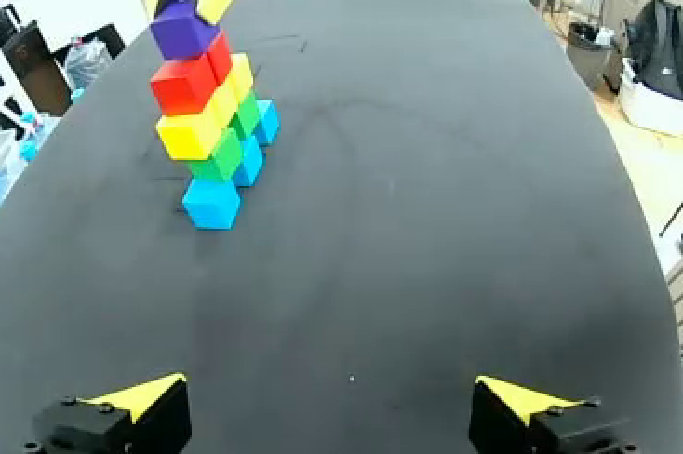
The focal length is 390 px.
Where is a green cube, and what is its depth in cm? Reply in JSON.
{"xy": [222, 164], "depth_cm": 26.8}
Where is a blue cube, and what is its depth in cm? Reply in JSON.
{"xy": [209, 201], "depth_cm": 27.0}
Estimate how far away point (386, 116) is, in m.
0.35
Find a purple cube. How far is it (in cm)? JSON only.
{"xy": [181, 30], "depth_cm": 20.3}
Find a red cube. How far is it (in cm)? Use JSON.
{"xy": [185, 82], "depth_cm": 21.7}
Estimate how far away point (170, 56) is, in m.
0.22
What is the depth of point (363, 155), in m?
0.32
